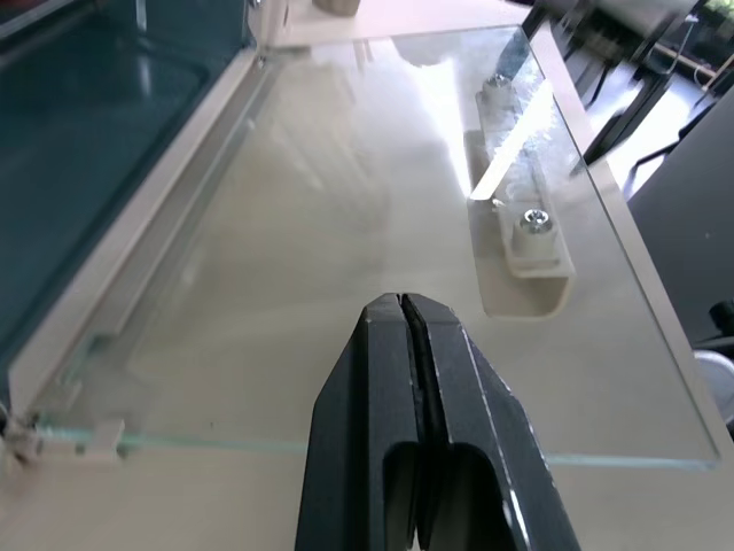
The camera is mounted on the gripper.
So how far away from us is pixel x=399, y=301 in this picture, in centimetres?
Pixel x=399, y=301 sits about 9.0 cm away.
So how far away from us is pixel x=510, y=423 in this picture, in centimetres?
Pixel x=510, y=423 sits about 6.2 cm away.
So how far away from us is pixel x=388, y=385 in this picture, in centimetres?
Pixel x=388, y=385 sits about 6.3 cm away.
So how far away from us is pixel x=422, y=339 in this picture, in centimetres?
Pixel x=422, y=339 sits about 7.3 cm away.
